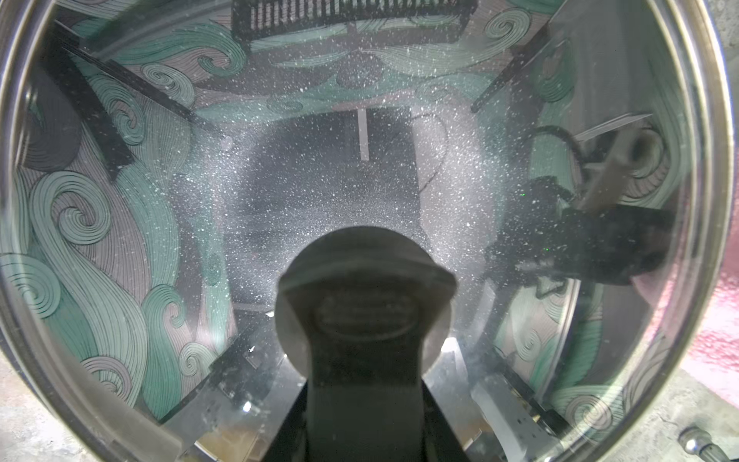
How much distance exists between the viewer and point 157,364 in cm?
15.0

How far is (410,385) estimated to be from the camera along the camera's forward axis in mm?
69

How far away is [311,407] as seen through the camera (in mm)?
68

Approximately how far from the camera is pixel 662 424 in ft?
0.851

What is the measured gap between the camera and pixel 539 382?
0.515ft

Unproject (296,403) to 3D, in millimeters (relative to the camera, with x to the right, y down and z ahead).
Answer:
(-20, 47, 77)

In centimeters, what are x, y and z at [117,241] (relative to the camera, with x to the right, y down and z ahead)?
(-14.7, 0.4, 15.3)

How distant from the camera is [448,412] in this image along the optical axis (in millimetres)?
173

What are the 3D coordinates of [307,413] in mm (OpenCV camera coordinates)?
(-16, 46, 71)

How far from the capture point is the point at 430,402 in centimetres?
7.6

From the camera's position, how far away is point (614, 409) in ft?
0.450

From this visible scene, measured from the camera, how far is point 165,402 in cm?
14.3
